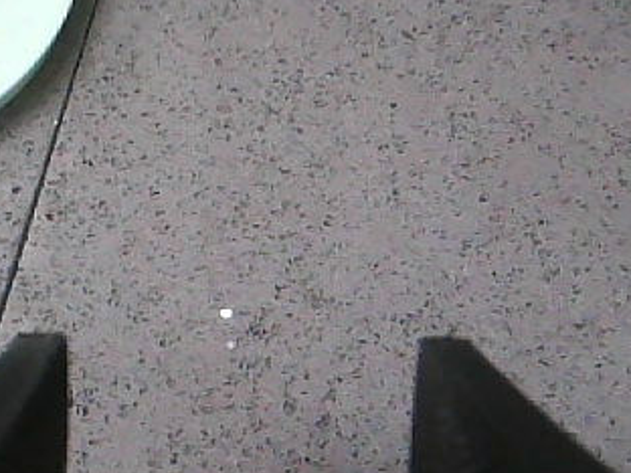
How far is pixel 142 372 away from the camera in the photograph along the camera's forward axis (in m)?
0.324

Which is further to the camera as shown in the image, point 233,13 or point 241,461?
point 233,13

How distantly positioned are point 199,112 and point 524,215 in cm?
12.5

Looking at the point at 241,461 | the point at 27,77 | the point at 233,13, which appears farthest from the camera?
the point at 233,13

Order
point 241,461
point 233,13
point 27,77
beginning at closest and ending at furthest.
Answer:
point 241,461 < point 27,77 < point 233,13

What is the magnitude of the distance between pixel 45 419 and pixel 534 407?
4.9 centimetres

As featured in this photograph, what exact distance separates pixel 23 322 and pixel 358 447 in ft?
0.383

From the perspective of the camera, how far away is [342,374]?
32.8 centimetres

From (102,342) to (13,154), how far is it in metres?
0.082

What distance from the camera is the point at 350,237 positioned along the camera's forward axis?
0.351 m

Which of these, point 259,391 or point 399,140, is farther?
point 399,140

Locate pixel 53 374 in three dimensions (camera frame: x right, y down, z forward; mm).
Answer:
(-28, 15, 106)

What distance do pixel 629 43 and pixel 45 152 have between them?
0.755ft

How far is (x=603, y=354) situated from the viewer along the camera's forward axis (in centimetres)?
33.8

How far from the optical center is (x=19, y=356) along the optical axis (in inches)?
4.14

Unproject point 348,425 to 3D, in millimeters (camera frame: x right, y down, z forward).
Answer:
(10, 59, 320)

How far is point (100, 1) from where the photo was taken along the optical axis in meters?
0.396

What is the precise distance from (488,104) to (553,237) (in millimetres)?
59

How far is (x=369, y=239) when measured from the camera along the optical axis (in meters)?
0.351

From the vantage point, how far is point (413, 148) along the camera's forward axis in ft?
1.213

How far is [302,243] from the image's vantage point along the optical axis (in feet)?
1.144

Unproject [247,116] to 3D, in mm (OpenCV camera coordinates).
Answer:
(-25, -45, 373)

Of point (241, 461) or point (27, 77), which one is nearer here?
point (241, 461)
